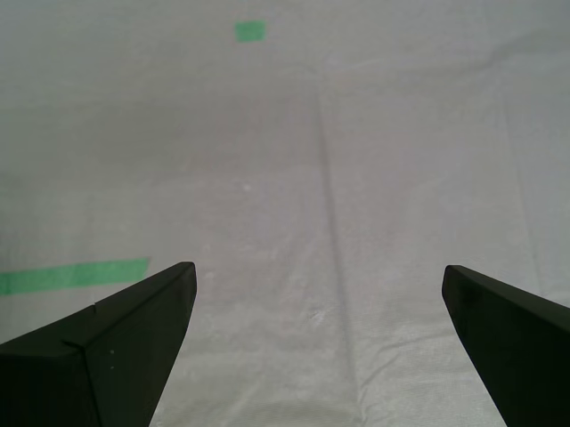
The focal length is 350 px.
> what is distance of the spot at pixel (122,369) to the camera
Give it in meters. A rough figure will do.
0.07
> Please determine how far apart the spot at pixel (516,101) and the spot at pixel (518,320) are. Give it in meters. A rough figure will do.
0.32
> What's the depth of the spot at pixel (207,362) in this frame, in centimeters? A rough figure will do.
28
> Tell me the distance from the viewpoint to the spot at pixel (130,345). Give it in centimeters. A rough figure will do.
7
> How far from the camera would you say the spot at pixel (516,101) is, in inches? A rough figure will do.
12
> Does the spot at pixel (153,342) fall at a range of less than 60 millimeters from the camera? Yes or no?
No.
